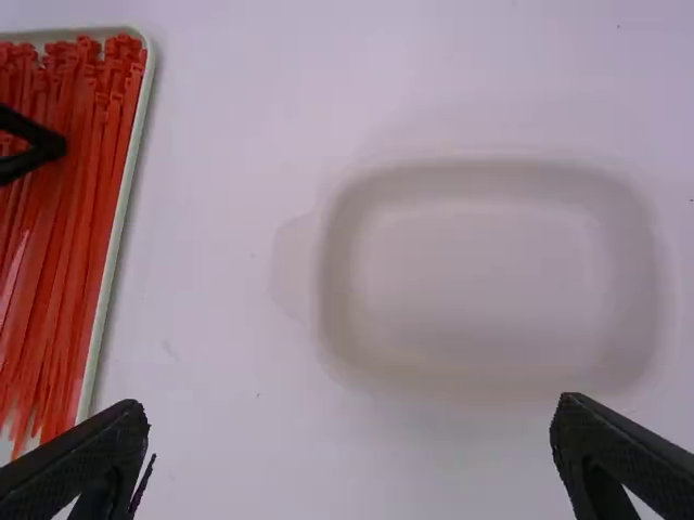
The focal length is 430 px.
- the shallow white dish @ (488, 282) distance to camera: 10.6 inches
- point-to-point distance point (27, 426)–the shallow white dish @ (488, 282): 13.3 inches
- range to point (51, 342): 12.1 inches
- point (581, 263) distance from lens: 10.2 inches
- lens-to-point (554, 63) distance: 11.4 inches
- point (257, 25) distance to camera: 13.4 inches
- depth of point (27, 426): 11.9 inches
